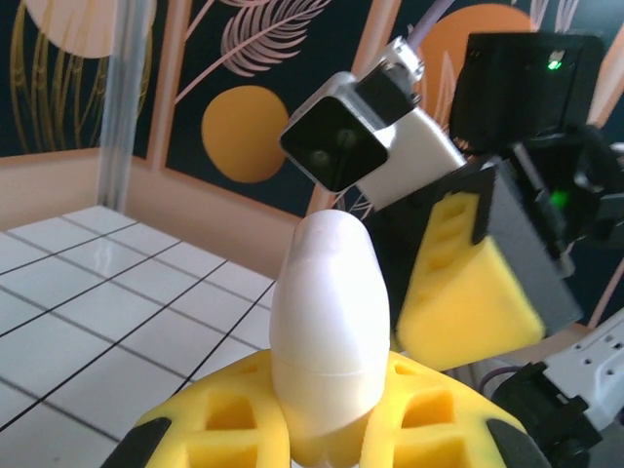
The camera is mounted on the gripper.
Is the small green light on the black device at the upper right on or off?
On

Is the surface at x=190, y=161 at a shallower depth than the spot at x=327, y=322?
No.

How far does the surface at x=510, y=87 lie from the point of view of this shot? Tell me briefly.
The surface at x=510, y=87 is at a depth of 0.196 m.

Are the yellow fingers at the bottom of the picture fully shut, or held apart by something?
Partly open, around a white object

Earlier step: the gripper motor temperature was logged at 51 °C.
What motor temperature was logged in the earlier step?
The gripper motor temperature was logged at 51 °C.

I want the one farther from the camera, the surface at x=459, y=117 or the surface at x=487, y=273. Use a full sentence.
Seen from the camera, of the surface at x=459, y=117 and the surface at x=487, y=273 the further one is the surface at x=459, y=117.

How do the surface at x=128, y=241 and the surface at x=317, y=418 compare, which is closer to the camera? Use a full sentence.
Weighing the surface at x=128, y=241 against the surface at x=317, y=418 for camera distance, the nearer is the surface at x=317, y=418.

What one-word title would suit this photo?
Grasp

